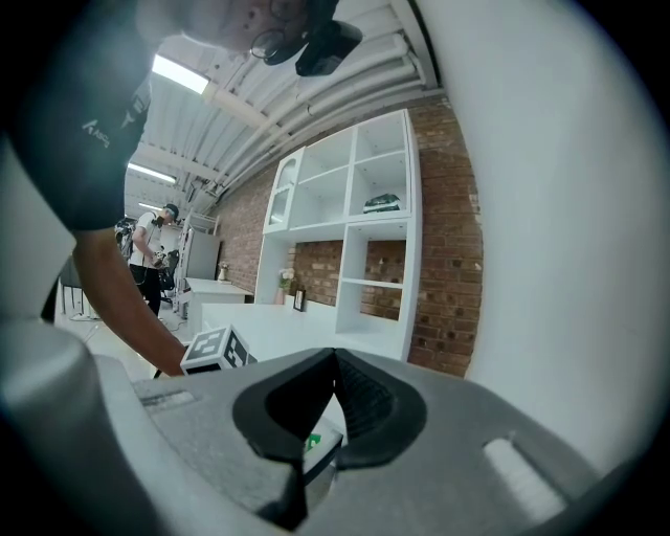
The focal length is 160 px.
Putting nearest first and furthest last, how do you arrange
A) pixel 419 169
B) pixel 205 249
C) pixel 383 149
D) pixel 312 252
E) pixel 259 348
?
pixel 259 348 → pixel 419 169 → pixel 383 149 → pixel 312 252 → pixel 205 249

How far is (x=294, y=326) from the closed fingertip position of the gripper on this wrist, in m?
0.740

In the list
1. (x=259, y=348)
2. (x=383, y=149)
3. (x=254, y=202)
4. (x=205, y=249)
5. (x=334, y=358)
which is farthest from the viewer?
(x=205, y=249)

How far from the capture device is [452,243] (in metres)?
0.714

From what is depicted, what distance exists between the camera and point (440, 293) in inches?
28.33

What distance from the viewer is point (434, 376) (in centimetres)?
5.9

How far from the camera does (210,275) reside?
8.118 feet

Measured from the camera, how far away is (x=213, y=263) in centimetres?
251.1

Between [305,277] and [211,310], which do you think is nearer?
[211,310]

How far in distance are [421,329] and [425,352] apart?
12.7cm

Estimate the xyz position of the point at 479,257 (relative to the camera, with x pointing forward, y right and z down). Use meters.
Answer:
(0.628, 0.719, -0.050)

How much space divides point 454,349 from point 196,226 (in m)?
4.922

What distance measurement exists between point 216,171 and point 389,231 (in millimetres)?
4147

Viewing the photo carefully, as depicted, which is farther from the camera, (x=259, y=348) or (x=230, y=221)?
(x=230, y=221)

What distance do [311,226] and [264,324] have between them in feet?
1.863

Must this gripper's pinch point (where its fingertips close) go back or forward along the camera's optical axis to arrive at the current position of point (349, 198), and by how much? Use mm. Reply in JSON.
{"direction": "forward", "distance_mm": 614}

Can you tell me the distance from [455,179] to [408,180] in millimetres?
464

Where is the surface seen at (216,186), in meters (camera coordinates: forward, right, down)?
(2.750, -2.600, -1.745)

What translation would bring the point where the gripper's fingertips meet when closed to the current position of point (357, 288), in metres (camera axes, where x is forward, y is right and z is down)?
(0.706, 0.120, 0.059)

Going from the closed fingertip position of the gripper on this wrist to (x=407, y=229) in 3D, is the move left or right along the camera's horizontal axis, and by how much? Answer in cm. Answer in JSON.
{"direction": "right", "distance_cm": 27.2}

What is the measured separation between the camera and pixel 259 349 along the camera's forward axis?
18.68 inches

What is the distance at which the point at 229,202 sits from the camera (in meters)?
2.906

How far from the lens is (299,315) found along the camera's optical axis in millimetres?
991

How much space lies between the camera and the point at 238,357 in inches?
6.87

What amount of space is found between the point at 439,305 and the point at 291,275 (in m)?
1.011

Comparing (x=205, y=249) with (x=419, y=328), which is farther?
(x=205, y=249)

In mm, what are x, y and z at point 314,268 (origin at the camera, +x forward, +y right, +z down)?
(1226, -164, 12)
